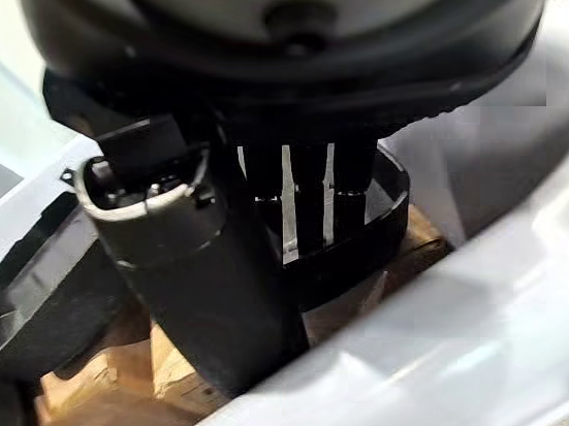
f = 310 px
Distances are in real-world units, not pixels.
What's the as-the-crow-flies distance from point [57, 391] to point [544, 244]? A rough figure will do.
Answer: distance from point [57, 391] to point [544, 244] is roughly 23 cm
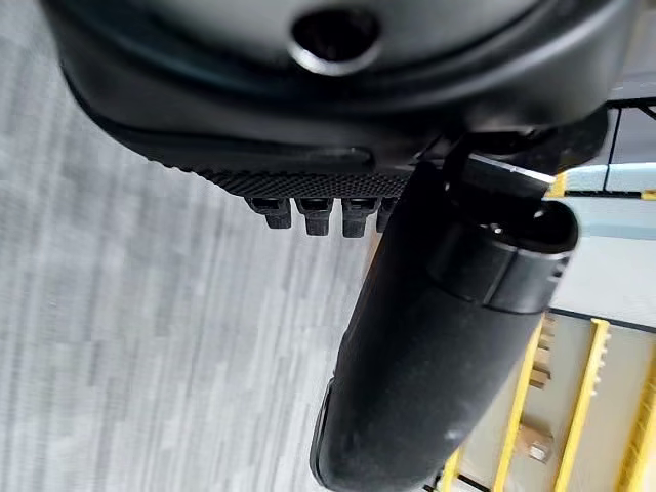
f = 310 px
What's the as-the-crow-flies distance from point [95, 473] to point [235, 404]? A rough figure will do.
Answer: distance from point [95, 473] to point [235, 404] is roughly 31 cm
